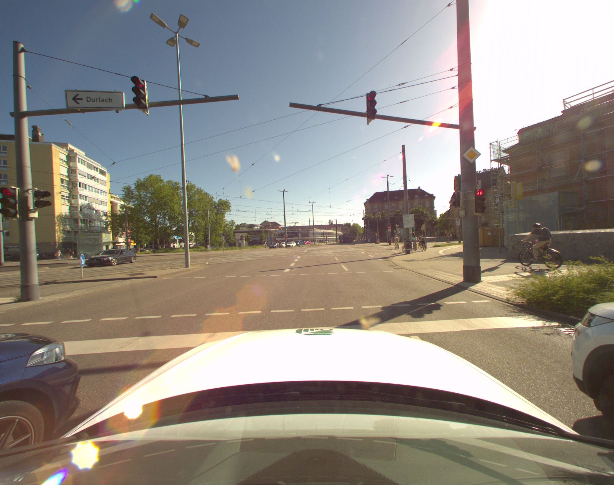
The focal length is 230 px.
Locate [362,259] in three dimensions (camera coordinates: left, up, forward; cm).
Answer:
(-406, -145, 1833)

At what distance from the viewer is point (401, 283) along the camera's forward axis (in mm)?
8076

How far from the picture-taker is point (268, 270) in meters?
13.0

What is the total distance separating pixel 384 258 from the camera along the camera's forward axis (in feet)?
61.0

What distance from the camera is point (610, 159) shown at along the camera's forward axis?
19829 millimetres

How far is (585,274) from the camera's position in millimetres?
4783

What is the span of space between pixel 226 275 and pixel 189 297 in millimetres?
4740

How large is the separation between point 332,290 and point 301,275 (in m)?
3.56

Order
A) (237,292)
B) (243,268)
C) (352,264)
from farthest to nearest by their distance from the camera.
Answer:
1. (352,264)
2. (243,268)
3. (237,292)

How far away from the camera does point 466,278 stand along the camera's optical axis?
8.04 meters

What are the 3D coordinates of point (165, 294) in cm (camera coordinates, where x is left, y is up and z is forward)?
(454, -164, 717)

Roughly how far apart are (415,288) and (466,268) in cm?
225

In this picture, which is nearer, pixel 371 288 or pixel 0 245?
pixel 371 288

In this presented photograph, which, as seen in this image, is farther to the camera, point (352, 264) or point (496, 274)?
point (352, 264)

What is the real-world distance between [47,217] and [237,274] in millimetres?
60070

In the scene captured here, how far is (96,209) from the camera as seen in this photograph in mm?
56697

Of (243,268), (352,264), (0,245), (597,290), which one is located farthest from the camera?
(0,245)

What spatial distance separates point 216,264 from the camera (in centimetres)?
1703

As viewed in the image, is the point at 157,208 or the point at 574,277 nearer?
the point at 574,277

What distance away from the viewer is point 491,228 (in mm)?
25016

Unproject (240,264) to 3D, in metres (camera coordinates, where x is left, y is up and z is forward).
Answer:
(4.99, -1.65, 16.13)

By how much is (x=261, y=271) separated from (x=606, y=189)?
1213 inches

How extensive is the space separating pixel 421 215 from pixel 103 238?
80.2 m
